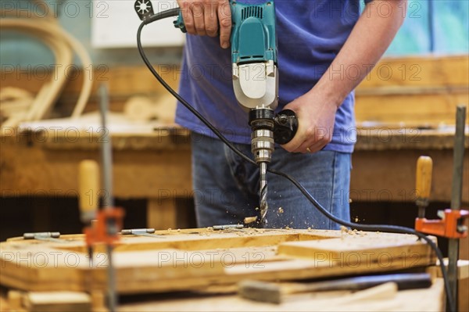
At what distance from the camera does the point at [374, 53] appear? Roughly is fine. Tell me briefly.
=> 241 centimetres.
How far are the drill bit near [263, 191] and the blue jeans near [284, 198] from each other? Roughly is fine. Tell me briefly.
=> Straight line: 20 centimetres.
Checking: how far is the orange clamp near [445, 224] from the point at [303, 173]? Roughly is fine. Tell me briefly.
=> Estimated: 70 centimetres.
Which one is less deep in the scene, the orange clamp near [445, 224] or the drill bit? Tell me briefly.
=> The nearer one is the orange clamp.
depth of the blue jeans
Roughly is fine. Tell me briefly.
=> Depth: 249 centimetres.
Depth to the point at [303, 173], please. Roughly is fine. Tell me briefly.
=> Roughly 251 centimetres from the viewpoint.
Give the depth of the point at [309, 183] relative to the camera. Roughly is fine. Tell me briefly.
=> Approximately 251 centimetres.
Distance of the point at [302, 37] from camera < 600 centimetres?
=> yes
